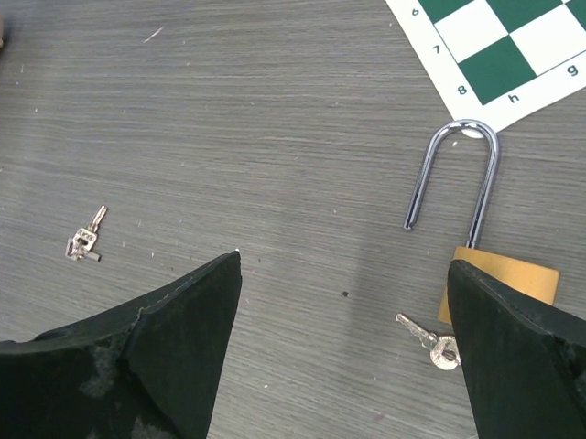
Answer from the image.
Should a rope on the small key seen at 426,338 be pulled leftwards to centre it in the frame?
yes
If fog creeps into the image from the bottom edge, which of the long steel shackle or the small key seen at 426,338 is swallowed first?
the small key
